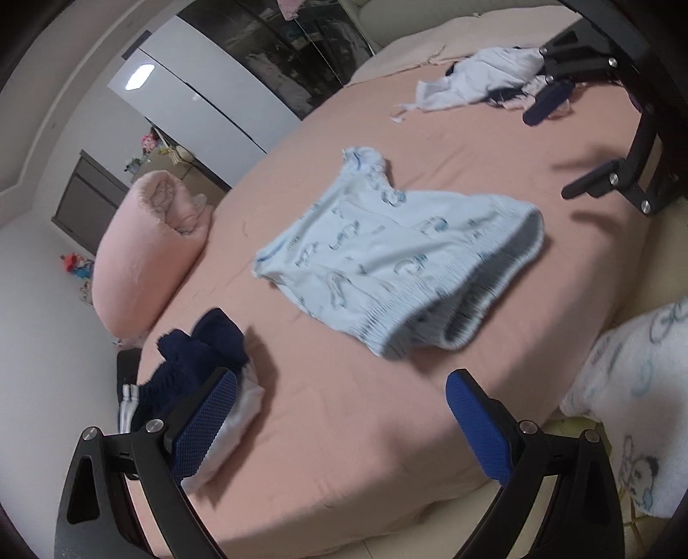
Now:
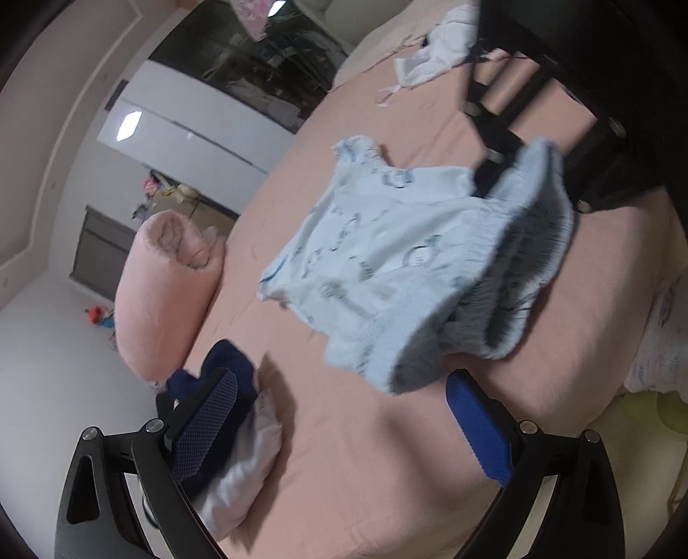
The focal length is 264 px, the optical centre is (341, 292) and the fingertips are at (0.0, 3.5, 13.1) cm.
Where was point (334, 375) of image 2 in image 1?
[318, 351]
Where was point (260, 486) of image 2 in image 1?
[238, 442]
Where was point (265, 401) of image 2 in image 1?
[248, 368]
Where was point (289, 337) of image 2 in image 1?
[276, 313]
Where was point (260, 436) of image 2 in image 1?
[246, 396]
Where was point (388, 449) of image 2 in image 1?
[361, 415]
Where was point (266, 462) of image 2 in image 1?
[246, 421]
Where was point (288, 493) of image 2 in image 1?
[263, 450]
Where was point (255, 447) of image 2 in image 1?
[241, 406]
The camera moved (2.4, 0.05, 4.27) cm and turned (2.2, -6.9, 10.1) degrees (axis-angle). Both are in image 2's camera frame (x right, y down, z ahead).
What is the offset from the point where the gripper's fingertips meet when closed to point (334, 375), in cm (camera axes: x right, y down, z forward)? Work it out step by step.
Match in image 1: (318, 351)
Lens distortion: small
Without the rotation = (318, 351) rotated by (-2.2, 6.9, -10.1) degrees = (361, 362)
Shift in x = 361 − 334 = 27 px
Pixels from centre = 361 − 341 = 20 px
Depth = (focal length × move right − pixels from centre × move ahead) / shift = (264 × 2.4 − 20 × 4.27) / 27 = (633.6 − 85.4) / 27 = 548.2 / 27 = 20.3 cm
Right of the camera ≈ -0.6 cm
Down from the camera ≈ 6.6 cm
From the fingertips = (right, down, depth) − fingertips = (-0.6, 6.6, 20.3) − (0.0, 3.5, 13.1) = (-0.6, 3.1, 7.2) cm
Is that point where the fingertips would close? no
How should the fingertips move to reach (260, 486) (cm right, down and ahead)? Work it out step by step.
Match in image 1: (238, 442)
Lens distortion: too large to triangulate
Depth ≈ 18.4 cm
Right of the camera ≈ -7.3 cm
Down from the camera ≈ 17.6 cm
From the fingertips = (right, down, depth) − fingertips = (-7.3, 17.6, 18.4) − (0.0, 3.5, 13.1) = (-7.3, 14.1, 5.3) cm
Is that point where the fingertips would close? no
